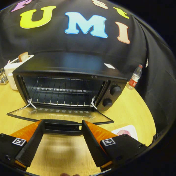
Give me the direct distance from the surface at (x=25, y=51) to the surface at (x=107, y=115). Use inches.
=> about 30.5 inches
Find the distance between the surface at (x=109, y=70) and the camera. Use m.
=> about 0.243 meters
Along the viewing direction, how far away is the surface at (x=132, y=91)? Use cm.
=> about 56.9 centimeters
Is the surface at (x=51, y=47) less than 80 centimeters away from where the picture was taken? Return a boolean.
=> true
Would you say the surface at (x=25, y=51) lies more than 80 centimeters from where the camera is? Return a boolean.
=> false
